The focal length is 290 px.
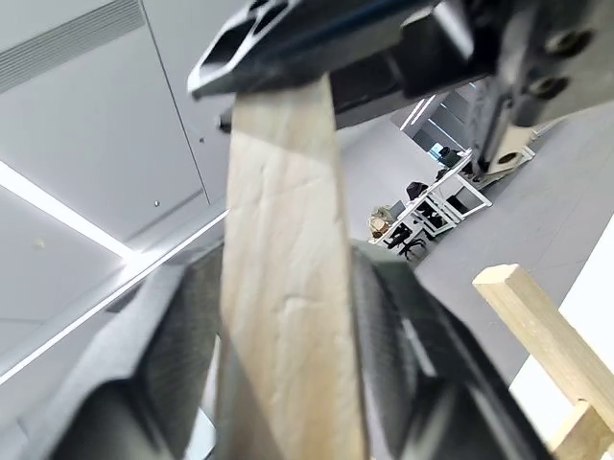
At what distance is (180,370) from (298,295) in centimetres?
3.3

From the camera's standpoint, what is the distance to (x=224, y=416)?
0.070m

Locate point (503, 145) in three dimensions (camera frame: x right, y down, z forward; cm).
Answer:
(8.3, -3.8, 11.8)

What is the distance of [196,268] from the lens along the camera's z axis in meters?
0.078

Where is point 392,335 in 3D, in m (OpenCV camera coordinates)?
(0.022, 0.023, 0.067)

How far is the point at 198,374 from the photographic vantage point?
0.079 meters

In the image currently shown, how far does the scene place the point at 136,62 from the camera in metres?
1.760

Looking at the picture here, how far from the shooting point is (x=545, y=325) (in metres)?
0.205

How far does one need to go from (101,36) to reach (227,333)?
213.6 centimetres

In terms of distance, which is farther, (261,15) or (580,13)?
(261,15)

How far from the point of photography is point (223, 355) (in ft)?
0.246

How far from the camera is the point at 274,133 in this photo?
9.8 cm

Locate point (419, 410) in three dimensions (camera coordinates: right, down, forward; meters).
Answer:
(0.025, 0.036, 0.060)

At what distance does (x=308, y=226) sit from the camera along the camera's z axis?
0.085 meters

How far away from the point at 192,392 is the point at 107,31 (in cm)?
214.8

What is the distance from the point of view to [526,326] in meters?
0.211

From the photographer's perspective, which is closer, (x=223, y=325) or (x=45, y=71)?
(x=223, y=325)

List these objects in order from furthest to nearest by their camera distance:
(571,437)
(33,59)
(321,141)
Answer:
(33,59) → (571,437) → (321,141)

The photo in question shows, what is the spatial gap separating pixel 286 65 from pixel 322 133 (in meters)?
0.024

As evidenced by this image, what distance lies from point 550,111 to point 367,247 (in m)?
0.083

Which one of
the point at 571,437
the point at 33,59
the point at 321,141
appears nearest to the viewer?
the point at 321,141

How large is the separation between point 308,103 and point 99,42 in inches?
82.83

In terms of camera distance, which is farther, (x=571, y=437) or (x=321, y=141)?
(x=571, y=437)
